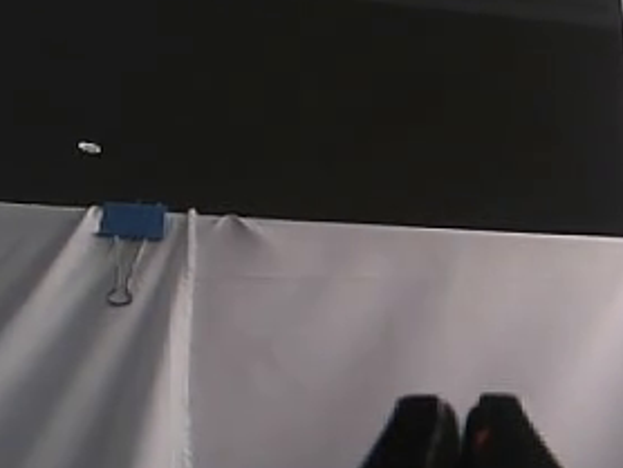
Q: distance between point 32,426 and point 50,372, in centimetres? 4.4
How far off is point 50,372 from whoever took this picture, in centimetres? 89.7
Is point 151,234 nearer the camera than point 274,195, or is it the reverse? point 151,234
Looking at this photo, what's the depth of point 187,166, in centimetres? 361.3
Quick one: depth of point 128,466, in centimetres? 85.1
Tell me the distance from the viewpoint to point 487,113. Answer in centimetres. 349.7
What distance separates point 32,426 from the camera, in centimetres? 87.5
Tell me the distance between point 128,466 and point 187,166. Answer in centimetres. 280.2
